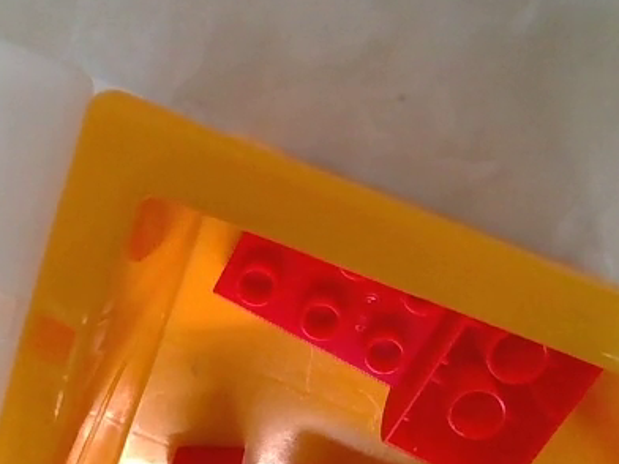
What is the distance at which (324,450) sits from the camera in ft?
0.555

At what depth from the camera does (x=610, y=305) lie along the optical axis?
9.0cm

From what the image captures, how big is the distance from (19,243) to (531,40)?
5.30 inches

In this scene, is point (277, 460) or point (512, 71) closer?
point (512, 71)

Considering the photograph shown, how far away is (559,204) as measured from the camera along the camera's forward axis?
6.11 inches

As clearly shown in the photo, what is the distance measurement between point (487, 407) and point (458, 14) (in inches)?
3.41

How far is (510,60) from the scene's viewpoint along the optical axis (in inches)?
5.82

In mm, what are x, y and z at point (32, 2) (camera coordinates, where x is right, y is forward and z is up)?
(-67, 146, 56)

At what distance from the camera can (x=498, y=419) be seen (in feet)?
0.451

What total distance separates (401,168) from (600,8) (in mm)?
53

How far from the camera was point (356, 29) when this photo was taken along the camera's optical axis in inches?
5.77

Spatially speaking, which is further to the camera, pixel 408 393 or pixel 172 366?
pixel 172 366

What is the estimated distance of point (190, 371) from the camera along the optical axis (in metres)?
0.165

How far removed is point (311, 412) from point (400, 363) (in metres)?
0.040

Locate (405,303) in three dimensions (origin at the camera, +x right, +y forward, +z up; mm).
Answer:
(20, 133, -15)

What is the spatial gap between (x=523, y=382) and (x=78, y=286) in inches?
3.70

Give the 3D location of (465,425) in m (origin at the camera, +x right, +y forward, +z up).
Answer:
(0.034, 0.138, -0.042)

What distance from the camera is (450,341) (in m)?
0.134

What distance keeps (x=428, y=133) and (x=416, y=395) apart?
0.061 metres

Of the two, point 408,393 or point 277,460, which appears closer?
point 408,393

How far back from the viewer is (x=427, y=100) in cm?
15.0
